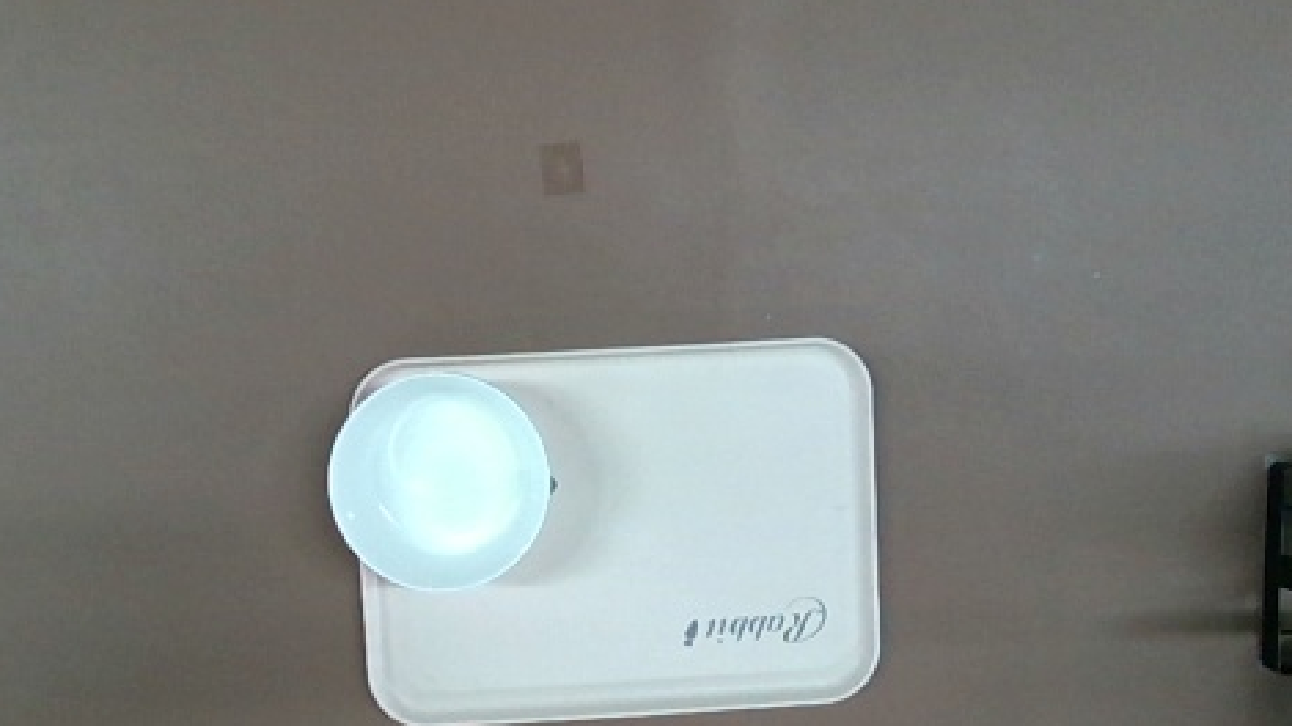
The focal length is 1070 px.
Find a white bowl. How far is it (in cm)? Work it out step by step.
Position in the image: (438, 482)
Endpoints: (328, 481), (548, 481)
Size in the image = 548 - 328 = 220 px
Actual size ~ 11.9 cm
Depth = focal length * actual size / size in the image = 1070 * 11.9 / 220 = 57.9 cm
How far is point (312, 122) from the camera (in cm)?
61.0
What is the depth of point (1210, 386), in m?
0.641
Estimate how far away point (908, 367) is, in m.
0.633
